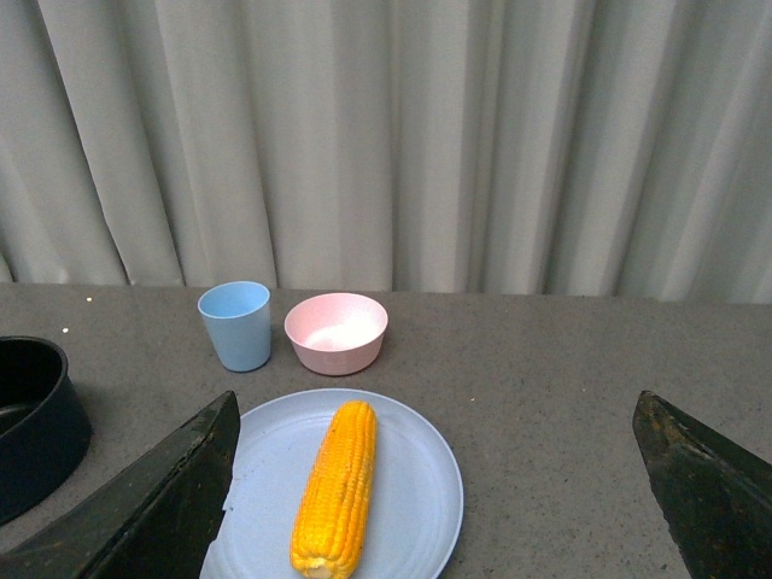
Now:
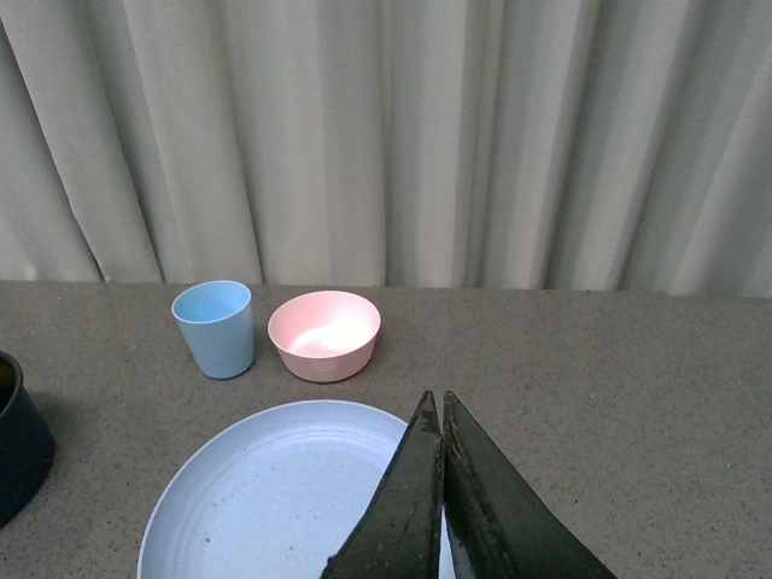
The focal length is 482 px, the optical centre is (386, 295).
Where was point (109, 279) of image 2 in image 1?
[134, 282]
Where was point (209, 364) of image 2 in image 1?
[230, 358]
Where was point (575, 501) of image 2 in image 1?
[565, 480]
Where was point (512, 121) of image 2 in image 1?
[510, 137]
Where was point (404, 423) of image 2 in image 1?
[410, 410]
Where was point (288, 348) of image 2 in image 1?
[303, 342]
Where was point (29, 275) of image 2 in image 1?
[61, 278]
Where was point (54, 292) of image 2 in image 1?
[84, 294]
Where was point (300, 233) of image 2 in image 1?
[314, 240]
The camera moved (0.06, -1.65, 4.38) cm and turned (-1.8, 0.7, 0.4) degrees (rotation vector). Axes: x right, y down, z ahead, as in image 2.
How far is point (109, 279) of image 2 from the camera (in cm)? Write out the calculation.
In image 1: (134, 282)
Lens distortion: small
Corrected for the turn = (134, 282) rotated by (1.8, -0.7, -0.4) degrees = (126, 268)
Parallax in x = 126 - 109 = 17 px
Pixels from centre = 126 - 386 = -260 px
Depth = (focal length * move right - pixels from centre * move ahead) / parallax = (482 * 0.06 - (-260) * 4.38) / 17 = (28.92 - (-1138.8)) / 17 = 1167.72 / 17 = 68.7 cm
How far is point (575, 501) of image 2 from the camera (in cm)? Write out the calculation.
In image 1: (565, 480)
Lens distortion: small
Corrected for the turn = (565, 480) rotated by (1.8, -0.7, -0.4) degrees = (558, 461)
Parallax in y = 461 - 501 = -40 px
Pixels from centre = 461 - 295 = 166 px
Depth = (focal length * move down - pixels from centre * move ahead) / parallax = (482 * (-1.65) - 166 * 4.38) / (-40) = (-795.3 - 727.08) / (-40) = -1522.38 / (-40) = 38.1 cm
